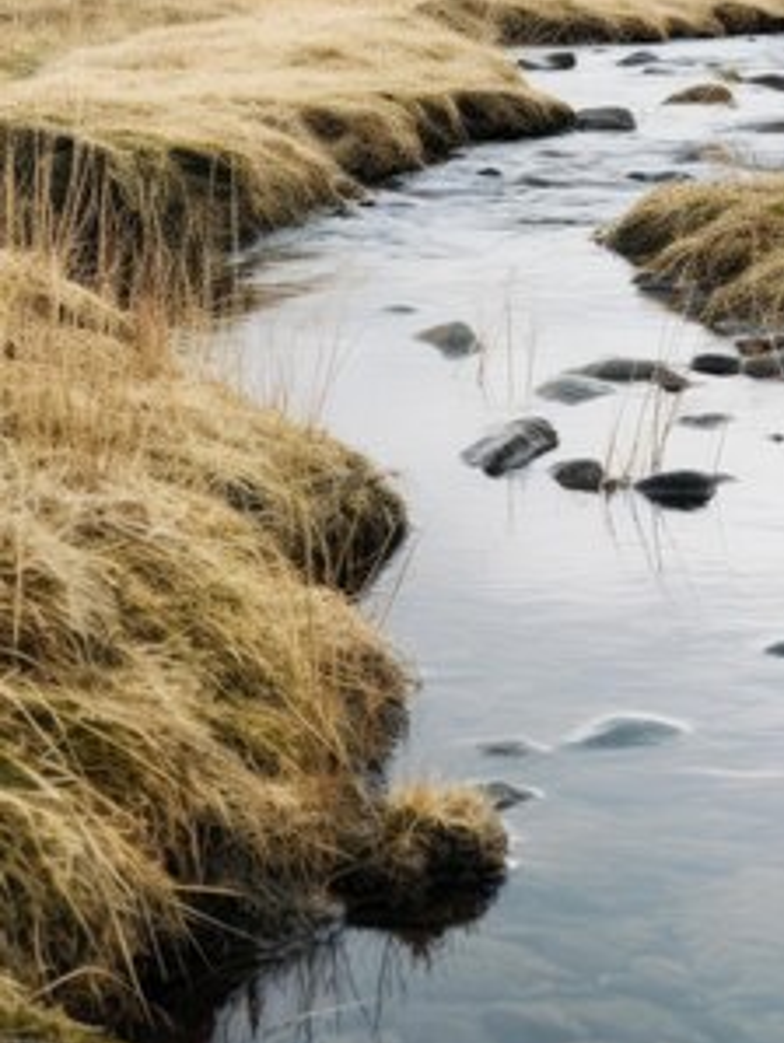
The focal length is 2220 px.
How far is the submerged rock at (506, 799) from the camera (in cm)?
848.4
